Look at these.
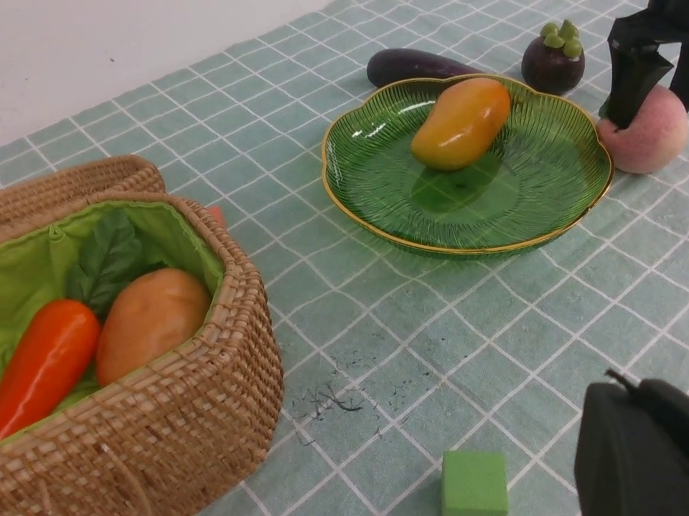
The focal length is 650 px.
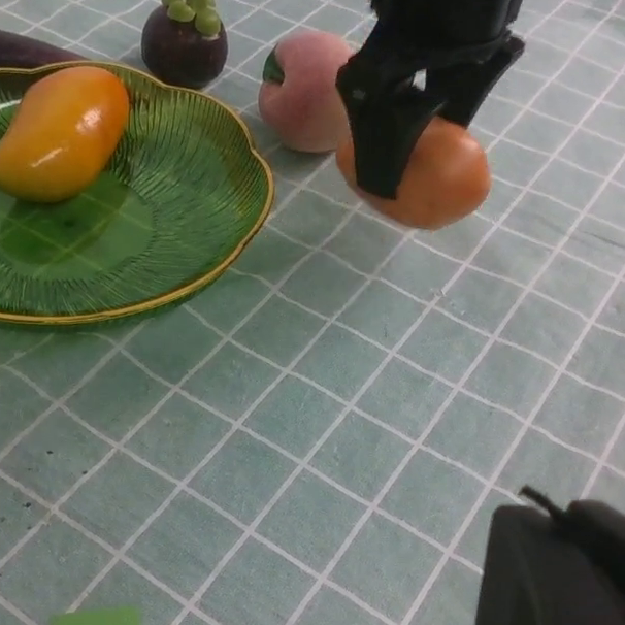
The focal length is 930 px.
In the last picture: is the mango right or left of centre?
Left.
